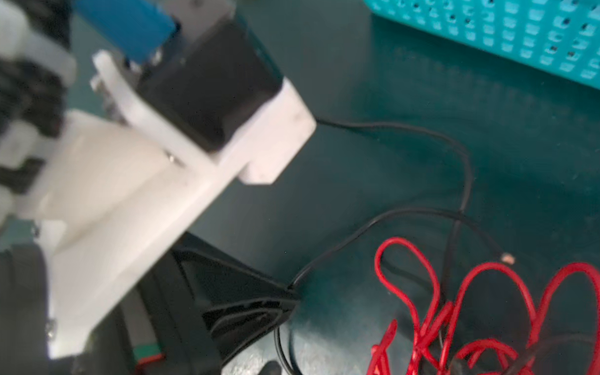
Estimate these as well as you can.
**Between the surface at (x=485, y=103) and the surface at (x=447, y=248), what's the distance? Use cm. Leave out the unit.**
8.4

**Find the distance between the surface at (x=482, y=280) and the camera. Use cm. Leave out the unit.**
15.9

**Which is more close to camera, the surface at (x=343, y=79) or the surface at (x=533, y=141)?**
surface at (x=533, y=141)

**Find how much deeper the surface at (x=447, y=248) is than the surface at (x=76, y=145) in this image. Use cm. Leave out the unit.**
7.9

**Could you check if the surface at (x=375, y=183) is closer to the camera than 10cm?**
No

